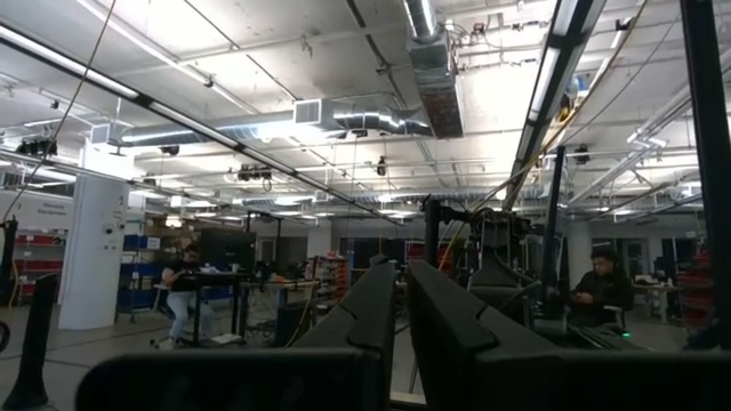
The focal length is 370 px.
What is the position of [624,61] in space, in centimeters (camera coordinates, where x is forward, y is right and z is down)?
(276.5, 193.0, -112.0)

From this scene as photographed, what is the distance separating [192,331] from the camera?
412.2 cm

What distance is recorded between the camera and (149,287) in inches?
188.95

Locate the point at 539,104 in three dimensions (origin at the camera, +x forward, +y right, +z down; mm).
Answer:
(2628, 1220, -748)

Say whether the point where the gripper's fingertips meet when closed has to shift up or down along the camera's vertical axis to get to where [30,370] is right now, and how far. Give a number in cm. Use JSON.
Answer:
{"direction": "down", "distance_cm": 106.6}

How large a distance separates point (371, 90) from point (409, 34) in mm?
1039

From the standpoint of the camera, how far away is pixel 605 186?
4461 millimetres

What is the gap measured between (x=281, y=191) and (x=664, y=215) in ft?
15.833

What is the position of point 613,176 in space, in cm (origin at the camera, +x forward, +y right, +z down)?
(423.3, 282.9, -37.8)

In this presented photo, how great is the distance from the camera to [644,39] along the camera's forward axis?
254.3 centimetres

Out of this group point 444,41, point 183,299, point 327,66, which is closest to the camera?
point 444,41

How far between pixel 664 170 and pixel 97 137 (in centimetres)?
646.2

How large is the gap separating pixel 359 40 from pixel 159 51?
1.530 m

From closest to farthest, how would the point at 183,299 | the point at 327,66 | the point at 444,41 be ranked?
the point at 444,41 → the point at 327,66 → the point at 183,299

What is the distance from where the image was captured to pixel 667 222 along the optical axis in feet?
14.532

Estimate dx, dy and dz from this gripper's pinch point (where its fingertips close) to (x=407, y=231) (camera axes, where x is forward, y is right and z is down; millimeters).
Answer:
(4756, 492, 271)

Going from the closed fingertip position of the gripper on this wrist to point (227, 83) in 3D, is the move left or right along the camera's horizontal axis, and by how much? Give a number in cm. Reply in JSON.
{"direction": "left", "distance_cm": 124.4}

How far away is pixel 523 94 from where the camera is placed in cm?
314.2

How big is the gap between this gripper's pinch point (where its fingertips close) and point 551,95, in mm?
2774

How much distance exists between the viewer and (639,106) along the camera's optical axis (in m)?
3.299

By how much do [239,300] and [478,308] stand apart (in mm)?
4697

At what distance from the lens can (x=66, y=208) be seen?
14.607 feet

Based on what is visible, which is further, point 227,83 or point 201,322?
point 201,322

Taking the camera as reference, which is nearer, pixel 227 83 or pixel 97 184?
pixel 227 83

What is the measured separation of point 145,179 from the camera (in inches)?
189.76

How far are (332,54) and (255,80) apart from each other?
78.4cm

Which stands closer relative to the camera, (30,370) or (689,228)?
(30,370)
